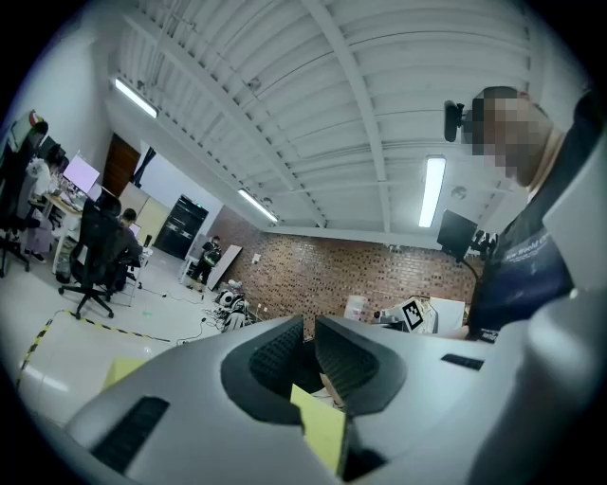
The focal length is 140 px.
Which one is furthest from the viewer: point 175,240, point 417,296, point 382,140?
point 175,240

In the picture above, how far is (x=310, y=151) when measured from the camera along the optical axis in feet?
6.121

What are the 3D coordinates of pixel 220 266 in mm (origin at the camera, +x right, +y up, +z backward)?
(-2967, -745, -4479)

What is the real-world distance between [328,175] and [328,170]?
0.119 metres

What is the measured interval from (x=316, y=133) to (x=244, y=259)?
4.161 metres

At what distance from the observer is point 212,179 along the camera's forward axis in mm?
2963

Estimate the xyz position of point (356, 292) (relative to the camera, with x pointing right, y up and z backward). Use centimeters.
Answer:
(90.0, -86.8, -249.1)

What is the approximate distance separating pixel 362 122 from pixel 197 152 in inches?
123.33

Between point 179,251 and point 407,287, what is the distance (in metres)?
9.656

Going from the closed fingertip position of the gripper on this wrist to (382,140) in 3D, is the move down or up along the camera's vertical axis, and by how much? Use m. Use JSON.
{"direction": "up", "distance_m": 1.281}

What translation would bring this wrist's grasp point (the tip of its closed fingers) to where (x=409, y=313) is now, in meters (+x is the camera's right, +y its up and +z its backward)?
(0.201, -0.086, -0.132)

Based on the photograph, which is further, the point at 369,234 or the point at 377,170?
the point at 369,234

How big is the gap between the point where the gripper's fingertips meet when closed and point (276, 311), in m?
3.407

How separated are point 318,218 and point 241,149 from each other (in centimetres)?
213.9

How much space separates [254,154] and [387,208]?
8.105 ft

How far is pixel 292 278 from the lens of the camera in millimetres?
3294

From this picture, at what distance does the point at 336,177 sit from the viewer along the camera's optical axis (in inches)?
85.67

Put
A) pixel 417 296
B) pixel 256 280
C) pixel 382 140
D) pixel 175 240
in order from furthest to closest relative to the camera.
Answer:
pixel 175 240 → pixel 256 280 → pixel 417 296 → pixel 382 140

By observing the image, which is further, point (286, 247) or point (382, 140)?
point (286, 247)

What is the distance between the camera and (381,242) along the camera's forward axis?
8.684ft

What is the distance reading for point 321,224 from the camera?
3461 millimetres

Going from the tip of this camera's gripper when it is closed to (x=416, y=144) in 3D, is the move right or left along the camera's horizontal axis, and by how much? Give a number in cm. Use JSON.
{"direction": "right", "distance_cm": 124.1}

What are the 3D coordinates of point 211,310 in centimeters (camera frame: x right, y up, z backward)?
(-199.2, -137.3, -254.7)

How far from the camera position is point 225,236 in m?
6.053

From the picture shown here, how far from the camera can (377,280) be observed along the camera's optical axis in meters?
2.381

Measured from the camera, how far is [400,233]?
2.522m

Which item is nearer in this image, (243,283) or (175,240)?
(243,283)
